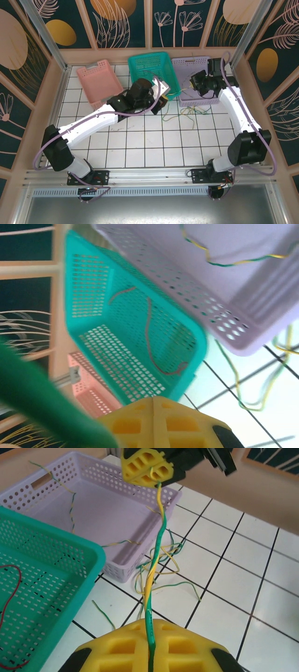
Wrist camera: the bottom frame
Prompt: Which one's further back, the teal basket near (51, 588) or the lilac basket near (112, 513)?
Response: The lilac basket.

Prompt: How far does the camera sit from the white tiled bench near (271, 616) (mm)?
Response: 367 mm.

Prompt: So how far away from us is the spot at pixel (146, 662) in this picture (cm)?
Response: 5.8 cm.

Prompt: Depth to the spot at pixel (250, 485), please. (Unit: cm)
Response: 52.6 cm.

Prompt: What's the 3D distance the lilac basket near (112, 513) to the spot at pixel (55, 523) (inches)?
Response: 5.7 in.

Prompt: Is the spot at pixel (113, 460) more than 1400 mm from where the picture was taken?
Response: Nope.

